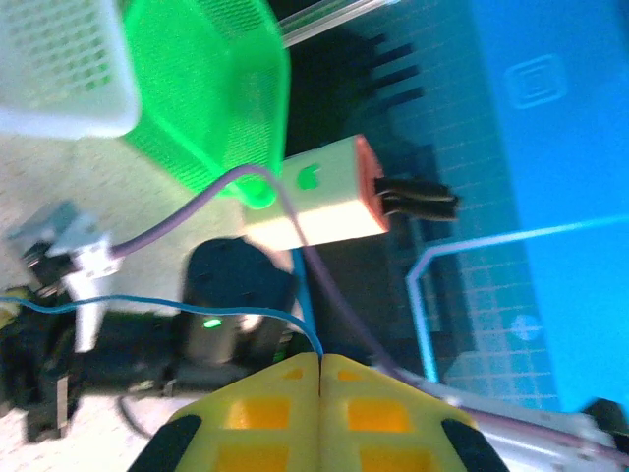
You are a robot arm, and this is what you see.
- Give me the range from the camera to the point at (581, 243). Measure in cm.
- Along the camera's viewing axis, the point at (581, 243) is 59.9 cm out.
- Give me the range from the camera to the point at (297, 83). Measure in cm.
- Along the camera's viewing axis, the point at (297, 83) is 81.0 cm out.
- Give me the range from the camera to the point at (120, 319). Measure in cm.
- Along the camera's viewing axis, the point at (120, 319) is 25.2 cm out.
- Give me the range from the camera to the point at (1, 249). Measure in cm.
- Along the camera's viewing axis, the point at (1, 249) is 30.0 cm out.
